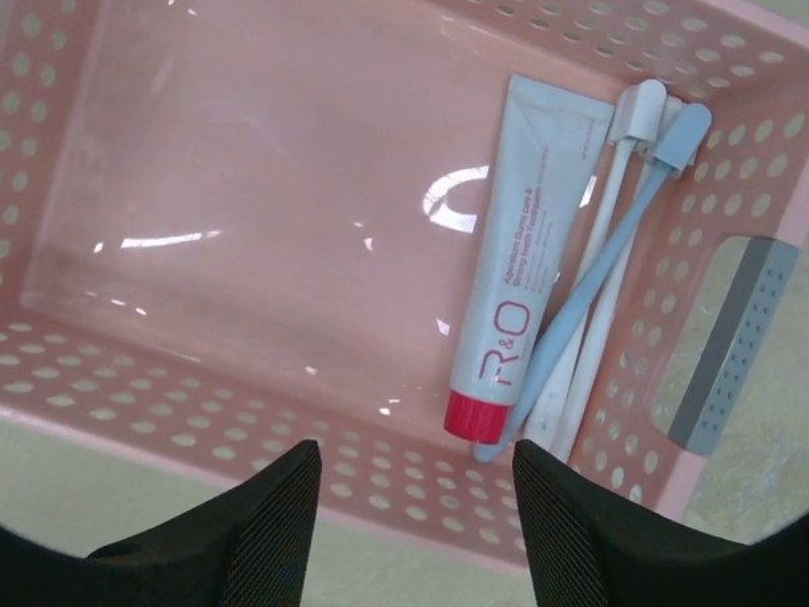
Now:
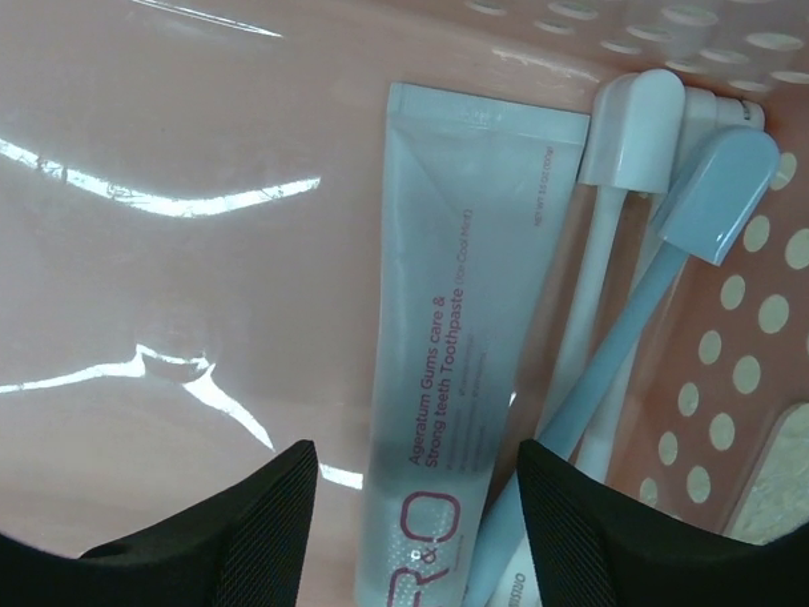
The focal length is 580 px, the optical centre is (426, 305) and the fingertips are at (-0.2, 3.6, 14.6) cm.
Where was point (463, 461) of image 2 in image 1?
[534, 285]
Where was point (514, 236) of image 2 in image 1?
[570, 163]
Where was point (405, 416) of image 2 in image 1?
[503, 254]
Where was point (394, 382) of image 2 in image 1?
[498, 233]
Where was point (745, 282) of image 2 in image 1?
[695, 196]
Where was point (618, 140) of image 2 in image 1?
[630, 113]
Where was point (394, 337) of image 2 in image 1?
[500, 208]
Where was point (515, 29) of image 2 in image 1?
[583, 55]
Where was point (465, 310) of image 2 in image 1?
[542, 198]
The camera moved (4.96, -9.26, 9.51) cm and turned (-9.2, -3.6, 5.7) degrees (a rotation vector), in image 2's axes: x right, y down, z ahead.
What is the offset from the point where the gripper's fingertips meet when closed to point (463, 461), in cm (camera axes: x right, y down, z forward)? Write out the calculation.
Same point in image 1: (534, 285)
Lens distortion: small
With the camera's turn undone = (534, 285) rotated by (9.2, 3.6, -5.7) degrees = (567, 177)
Shift in y = 177 - 461 = -284 px
Pixels from centre = 177 - 305 = -128 px
Depth = (focal length × move down - pixels from centre × move ahead) / shift = (580 × (-9.26) - (-128) × 9.51) / (-284) = (-5370.8 - (-1217.28)) / (-284) = -4153.52 / (-284) = 14.6 cm
Right of the camera = (x - centre x) × depth / focal length = (463 - 426) × 14.6 / 580 = 0.9 cm
Down from the camera = (y - centre y) × depth / focal length = (461 - 305) × 14.6 / 580 = 3.9 cm
Offset = (right, down, depth) - fingertips = (0.9, 3.9, 14.6) - (-0.2, 3.6, 14.6) = (1.1, 0.3, 0.0) cm
Between the fingers? yes
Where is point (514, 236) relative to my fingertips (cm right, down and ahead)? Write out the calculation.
Same point in image 1: (570, 163)
Lens distortion: small
With the camera's turn undone = (570, 163) rotated by (9.2, 3.6, -5.7) degrees = (598, 39)
Shift in y = 39 - 236 = -197 px
Pixels from centre = 39 - 305 = -266 px
Depth = (focal length × move down - pixels from centre × move ahead) / shift = (580 × (-9.26) - (-266) × 9.51) / (-197) = (-5370.8 - (-2529.66)) / (-197) = -2841.14 / (-197) = 14.4 cm
Right of the camera = (x - centre x) × depth / focal length = (514 - 426) × 14.4 / 580 = 2.2 cm
Down from the camera = (y - centre y) × depth / focal length = (236 - 305) × 14.4 / 580 = -1.7 cm
Offset = (right, down, depth) - fingertips = (2.2, -1.7, 14.4) - (-0.2, 3.6, 14.6) = (2.4, -5.3, -0.2) cm
Between the fingers? no
